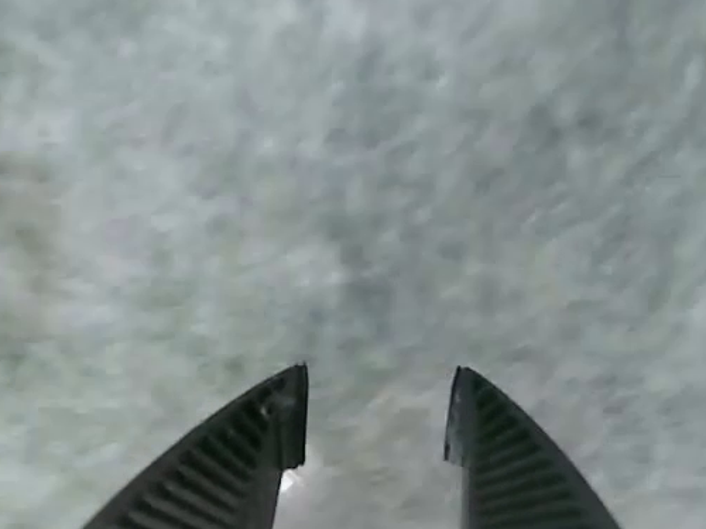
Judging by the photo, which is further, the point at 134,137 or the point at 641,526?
the point at 641,526

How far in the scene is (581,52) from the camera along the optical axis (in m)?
0.133

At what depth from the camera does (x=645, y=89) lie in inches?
5.30

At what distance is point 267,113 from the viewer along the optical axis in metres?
0.136

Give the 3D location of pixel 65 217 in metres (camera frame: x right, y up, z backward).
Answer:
(-0.063, 0.010, -0.142)

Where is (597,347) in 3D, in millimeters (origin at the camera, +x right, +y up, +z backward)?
(58, -20, -148)

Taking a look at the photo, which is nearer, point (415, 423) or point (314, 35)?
point (314, 35)

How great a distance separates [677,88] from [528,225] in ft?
0.135

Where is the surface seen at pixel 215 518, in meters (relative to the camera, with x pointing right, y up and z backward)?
(-0.020, -0.036, -0.091)

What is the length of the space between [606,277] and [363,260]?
0.055 meters

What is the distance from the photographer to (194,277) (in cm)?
14.4

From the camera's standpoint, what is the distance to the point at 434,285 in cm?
14.5

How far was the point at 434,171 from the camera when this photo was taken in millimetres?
138

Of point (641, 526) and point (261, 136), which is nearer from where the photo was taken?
point (261, 136)

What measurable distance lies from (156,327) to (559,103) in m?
0.102

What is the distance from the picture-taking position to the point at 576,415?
0.152 meters

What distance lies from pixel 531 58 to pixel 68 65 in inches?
3.77

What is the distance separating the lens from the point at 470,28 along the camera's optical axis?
13.1 centimetres

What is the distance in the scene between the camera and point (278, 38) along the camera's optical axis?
132 mm

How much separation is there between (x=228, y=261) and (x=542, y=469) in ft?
0.262

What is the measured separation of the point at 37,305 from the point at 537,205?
0.115 m
